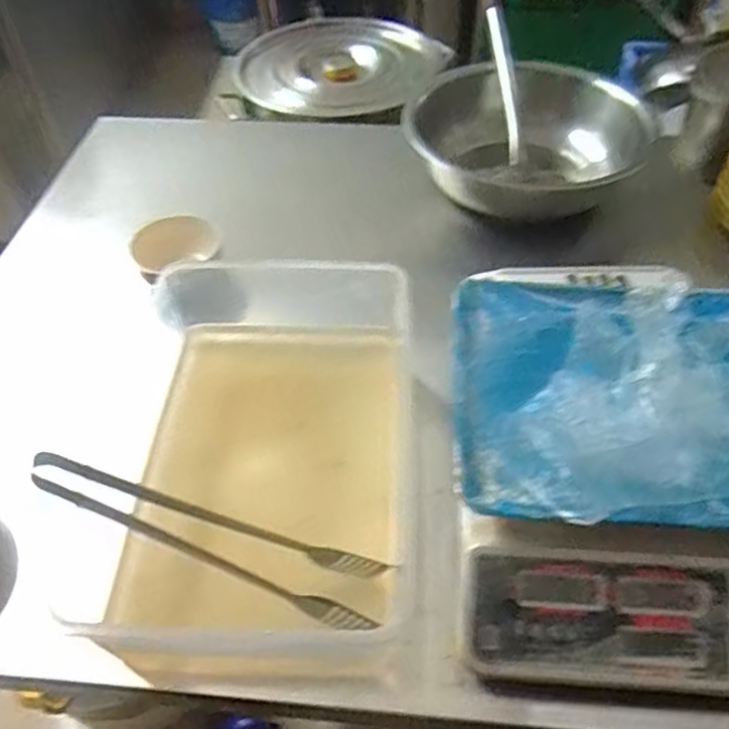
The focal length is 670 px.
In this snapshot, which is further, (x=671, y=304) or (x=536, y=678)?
(x=671, y=304)

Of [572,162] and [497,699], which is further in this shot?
[572,162]

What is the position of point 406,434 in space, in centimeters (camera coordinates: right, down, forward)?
(3.8, 6.3, 60.3)

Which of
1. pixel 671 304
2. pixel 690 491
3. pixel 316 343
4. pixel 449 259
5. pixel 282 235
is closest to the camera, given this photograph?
pixel 690 491

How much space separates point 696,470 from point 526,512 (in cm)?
13.0

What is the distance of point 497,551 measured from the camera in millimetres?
484

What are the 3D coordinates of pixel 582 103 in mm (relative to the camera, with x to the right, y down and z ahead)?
(276, -331, 842)

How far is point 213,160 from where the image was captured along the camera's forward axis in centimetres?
96.3

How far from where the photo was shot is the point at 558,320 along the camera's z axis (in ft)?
1.955

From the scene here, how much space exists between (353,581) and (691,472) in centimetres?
27.2

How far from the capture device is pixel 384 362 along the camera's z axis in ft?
2.153

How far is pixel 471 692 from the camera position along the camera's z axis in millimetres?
505

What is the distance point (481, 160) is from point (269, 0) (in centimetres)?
162.8

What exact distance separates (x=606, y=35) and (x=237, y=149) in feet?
5.548

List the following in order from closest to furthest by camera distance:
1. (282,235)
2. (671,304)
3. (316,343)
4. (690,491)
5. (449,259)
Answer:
(690,491), (671,304), (316,343), (449,259), (282,235)

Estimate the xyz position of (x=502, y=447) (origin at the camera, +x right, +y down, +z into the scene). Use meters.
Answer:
(0.107, 0.064, 0.513)

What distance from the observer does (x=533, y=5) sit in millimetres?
2178

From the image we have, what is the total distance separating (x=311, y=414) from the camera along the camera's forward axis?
2.141 ft

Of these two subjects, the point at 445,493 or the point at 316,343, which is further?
the point at 316,343

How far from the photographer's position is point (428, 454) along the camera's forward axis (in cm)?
60.1

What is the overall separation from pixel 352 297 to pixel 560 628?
35.9 cm

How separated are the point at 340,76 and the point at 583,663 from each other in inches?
38.06

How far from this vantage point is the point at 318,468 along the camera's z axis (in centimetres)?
61.2
